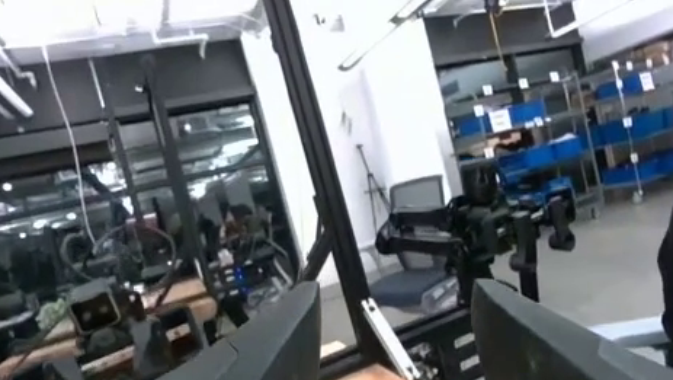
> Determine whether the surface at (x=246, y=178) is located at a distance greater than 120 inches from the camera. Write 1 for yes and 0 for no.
1
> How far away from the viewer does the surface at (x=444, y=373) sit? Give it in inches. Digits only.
34
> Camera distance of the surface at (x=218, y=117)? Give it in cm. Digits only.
438
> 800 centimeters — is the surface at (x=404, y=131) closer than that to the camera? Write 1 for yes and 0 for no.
1
